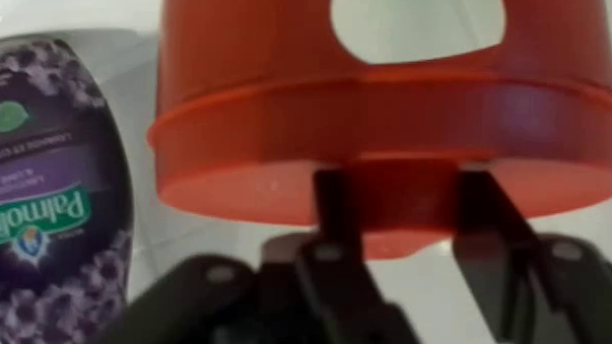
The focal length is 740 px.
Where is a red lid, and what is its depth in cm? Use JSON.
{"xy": [277, 110], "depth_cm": 14.0}
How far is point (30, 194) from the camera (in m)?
0.36
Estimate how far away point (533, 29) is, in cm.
14.4
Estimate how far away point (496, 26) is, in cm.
39.2
